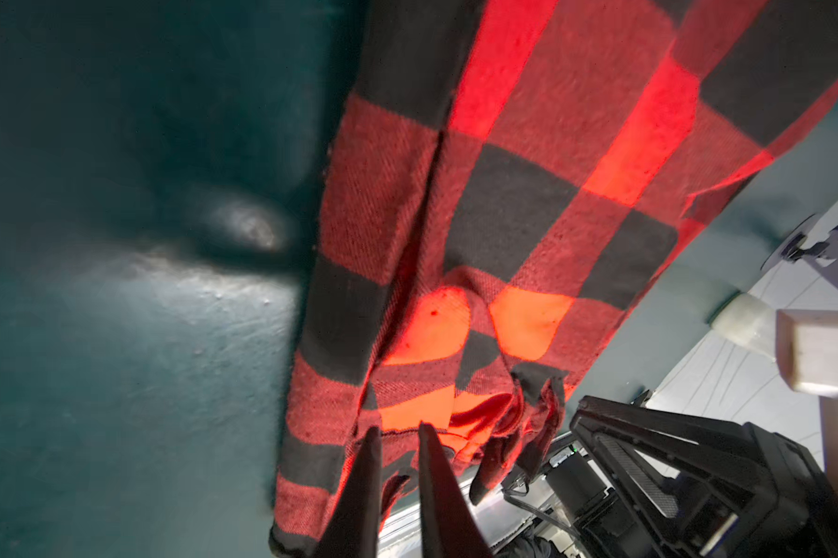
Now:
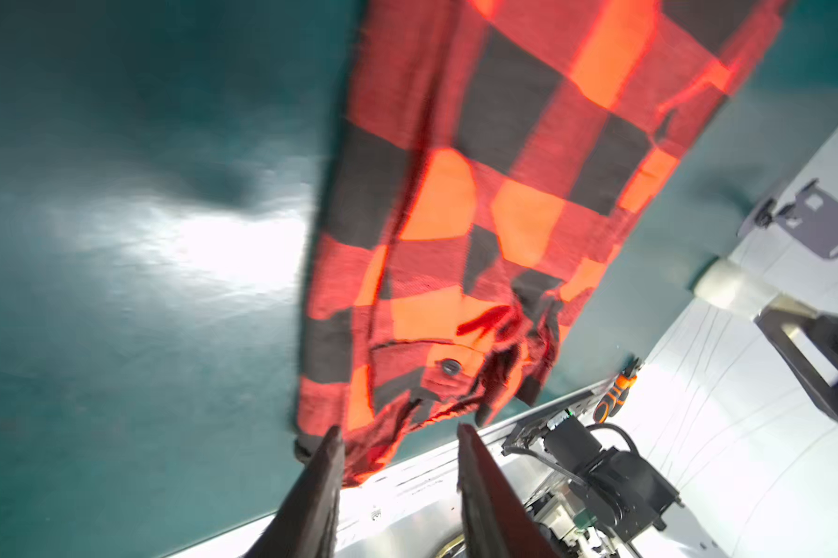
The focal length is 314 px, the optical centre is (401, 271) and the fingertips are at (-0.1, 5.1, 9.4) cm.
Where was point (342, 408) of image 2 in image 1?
[325, 509]
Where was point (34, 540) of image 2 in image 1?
out of view
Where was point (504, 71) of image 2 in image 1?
[506, 187]
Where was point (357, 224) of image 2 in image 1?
[339, 359]
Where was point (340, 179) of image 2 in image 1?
[315, 309]
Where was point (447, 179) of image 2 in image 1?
[438, 308]
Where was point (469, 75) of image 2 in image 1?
[463, 198]
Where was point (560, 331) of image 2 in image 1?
[566, 394]
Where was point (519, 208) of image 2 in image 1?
[521, 310]
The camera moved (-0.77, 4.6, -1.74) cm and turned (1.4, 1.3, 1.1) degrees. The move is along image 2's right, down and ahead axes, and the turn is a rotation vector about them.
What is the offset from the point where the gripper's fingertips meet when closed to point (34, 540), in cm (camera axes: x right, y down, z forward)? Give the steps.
Match in image 1: out of view, so can't triangulate
Depth by eye ≈ 14.3 cm
Right of the camera ≈ -16.8 cm
Down from the camera ≈ 11.5 cm
Offset = (right, down, depth) - fingertips = (-16.8, 11.5, 14.3) - (-0.1, 5.1, 9.4) = (-16.7, 6.4, 4.9) cm
Between the fingers? no
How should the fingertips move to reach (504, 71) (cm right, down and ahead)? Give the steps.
Match in image 1: (506, 187)
Lens distortion: small
Without the rotation = (506, 187) rotated by (-1.4, -1.3, -1.1) degrees = (496, 194)
Shift in y = 194 - 71 = 123 px
Pixels from centre = 194 - 271 = -77 px
Depth = (focal length · move down - pixels from centre · move ahead) / shift = (314 · 4.6 - (-77) · (-1.74)) / 123 = (1444.4 - 133.98) / 123 = 1310.42 / 123 = 10.7 cm
Right of the camera ≈ 3.5 cm
Down from the camera ≈ -6.4 cm
Offset = (right, down, depth) - fingertips = (3.5, -6.4, 10.7) - (-0.1, 5.1, 9.4) = (3.6, -11.5, 1.3) cm
Between the fingers? no
